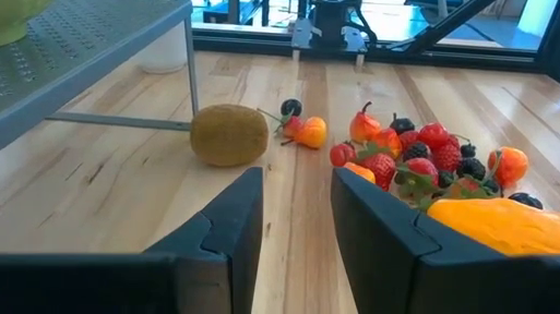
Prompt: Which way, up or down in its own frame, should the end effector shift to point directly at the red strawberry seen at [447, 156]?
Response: The gripper should go down.

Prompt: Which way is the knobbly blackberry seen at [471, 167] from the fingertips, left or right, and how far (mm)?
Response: Probably 169 mm right.

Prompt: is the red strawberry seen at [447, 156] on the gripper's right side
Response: yep

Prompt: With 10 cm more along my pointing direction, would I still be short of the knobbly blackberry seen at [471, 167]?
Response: yep

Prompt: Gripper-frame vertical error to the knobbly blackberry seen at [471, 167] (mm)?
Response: Move 92 mm down.

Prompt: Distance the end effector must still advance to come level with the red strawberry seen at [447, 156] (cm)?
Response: Still 20.1 cm.

